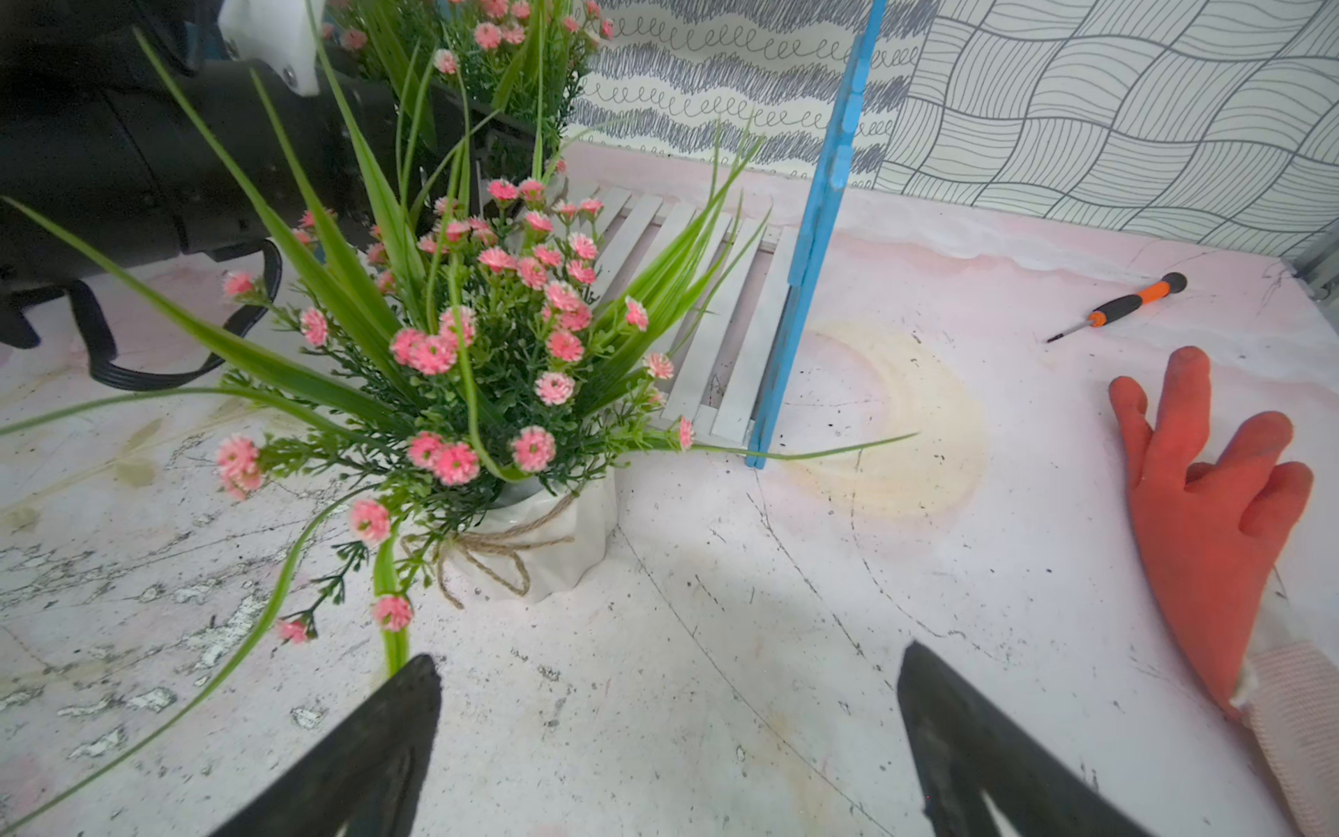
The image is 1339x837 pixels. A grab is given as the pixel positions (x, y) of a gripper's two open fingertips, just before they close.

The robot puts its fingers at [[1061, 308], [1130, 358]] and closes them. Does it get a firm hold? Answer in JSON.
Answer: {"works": false, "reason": "misses"}

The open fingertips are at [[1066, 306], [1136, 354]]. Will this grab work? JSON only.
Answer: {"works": false, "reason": "off_balance"}

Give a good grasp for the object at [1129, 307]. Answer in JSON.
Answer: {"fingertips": [[1114, 293], [1153, 320]]}

